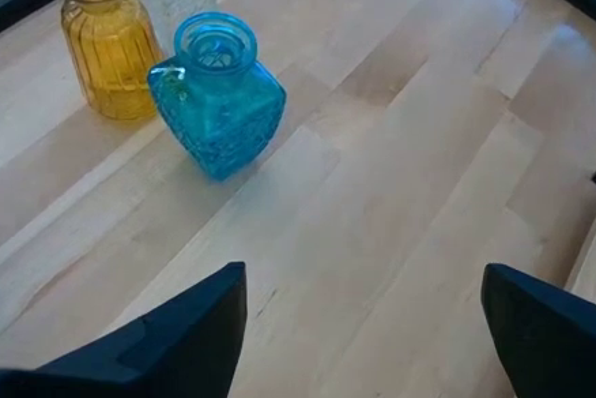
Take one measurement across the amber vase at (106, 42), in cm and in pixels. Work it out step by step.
Real span ≈ 5.6 cm
Opposite edges: (70, 54), (151, 29)
Span in pixels = √((151 - 70)² + (54 - 29)²) = 85 px
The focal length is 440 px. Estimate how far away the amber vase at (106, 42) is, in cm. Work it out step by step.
Distance = focal length · real span / span in pixels = 440 · 5.6 / 85 = 29.0 cm
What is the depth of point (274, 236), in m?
0.346
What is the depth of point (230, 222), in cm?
34.3
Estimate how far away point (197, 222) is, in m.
0.338
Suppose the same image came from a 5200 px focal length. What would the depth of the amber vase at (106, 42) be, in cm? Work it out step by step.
Distance = focal length · real span / span in pixels = 5200 · 5.6 / 85 = 342.6 cm
